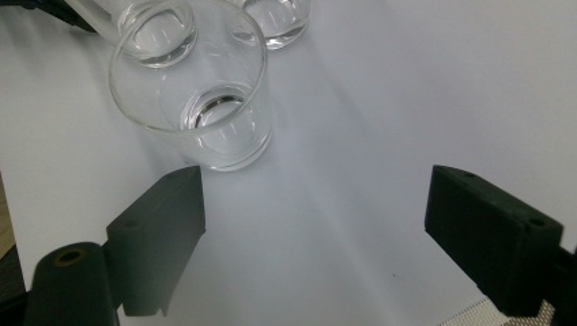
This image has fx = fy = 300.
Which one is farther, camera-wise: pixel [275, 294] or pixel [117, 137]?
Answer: pixel [117, 137]
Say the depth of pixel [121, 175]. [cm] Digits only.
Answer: 20.9
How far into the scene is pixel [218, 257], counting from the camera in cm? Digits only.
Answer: 19.1
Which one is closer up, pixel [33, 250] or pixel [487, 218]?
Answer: pixel [487, 218]
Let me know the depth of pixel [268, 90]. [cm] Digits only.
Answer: 22.2
